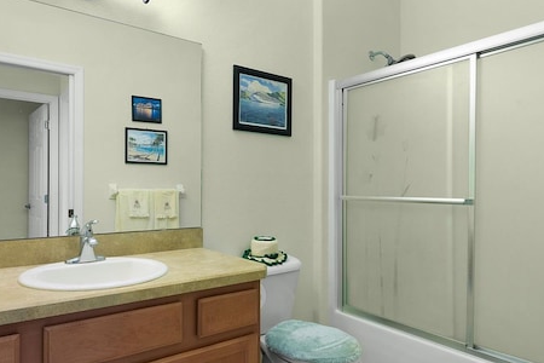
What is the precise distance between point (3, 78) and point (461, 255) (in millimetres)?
2146

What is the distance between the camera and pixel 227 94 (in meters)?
2.04

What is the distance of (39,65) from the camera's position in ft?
4.81

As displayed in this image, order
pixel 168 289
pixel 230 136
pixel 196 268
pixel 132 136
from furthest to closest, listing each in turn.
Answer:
1. pixel 230 136
2. pixel 132 136
3. pixel 196 268
4. pixel 168 289

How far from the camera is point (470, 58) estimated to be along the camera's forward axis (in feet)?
6.24

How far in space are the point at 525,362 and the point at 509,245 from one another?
0.49 meters

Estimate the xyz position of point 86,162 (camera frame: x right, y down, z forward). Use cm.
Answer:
(-77, -8, 157)

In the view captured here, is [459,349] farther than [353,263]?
No

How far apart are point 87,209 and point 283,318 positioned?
1.09 meters

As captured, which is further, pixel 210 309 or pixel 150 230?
pixel 150 230

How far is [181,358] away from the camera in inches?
48.2

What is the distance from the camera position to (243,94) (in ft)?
6.87

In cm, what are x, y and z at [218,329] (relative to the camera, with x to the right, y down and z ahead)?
(-19, 51, 132)

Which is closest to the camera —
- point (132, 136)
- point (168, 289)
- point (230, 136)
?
point (168, 289)

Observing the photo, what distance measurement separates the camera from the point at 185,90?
6.10 ft

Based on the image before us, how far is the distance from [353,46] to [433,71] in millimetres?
682

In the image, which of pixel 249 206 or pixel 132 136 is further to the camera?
pixel 249 206

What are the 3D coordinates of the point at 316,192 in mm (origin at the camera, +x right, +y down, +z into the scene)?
(261, 73, 2417)

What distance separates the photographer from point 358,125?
2.38 m

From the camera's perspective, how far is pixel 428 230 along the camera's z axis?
2.10 m

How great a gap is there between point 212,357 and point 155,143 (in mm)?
957

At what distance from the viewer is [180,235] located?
183 centimetres

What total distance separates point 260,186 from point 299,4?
1.11 meters
